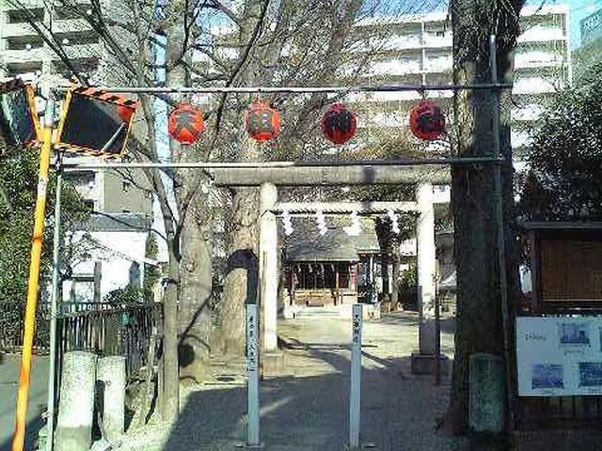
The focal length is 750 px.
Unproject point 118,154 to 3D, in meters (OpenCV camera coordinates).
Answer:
(-1.84, -0.72, 7.62)

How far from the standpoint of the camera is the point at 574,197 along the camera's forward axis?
1270cm

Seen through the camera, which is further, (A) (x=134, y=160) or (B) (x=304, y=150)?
(B) (x=304, y=150)

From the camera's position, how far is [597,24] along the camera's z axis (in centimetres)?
1964

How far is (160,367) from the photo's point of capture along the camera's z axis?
33.8ft

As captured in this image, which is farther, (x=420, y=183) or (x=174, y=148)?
(x=420, y=183)

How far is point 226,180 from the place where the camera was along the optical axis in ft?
48.8

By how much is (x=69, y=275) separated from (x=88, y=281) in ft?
27.8

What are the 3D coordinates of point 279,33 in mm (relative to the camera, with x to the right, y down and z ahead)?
(-376, -3413, 13367)

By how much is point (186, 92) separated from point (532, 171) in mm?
7871

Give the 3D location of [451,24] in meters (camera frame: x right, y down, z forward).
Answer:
(1.84, -2.44, 9.16)

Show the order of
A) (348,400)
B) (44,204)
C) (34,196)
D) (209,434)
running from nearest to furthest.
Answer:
(44,204)
(209,434)
(348,400)
(34,196)

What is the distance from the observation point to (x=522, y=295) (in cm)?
954

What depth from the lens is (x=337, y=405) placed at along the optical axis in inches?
435

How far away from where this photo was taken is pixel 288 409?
424 inches

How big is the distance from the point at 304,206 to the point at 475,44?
7657 mm

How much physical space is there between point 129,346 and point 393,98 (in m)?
24.9

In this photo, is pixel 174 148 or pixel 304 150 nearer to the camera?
pixel 174 148

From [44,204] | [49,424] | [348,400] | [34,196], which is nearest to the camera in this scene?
[44,204]

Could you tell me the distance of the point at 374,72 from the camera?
2058 centimetres

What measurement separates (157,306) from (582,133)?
7489 mm

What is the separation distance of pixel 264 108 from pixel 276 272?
7.54 m

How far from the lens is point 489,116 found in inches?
345
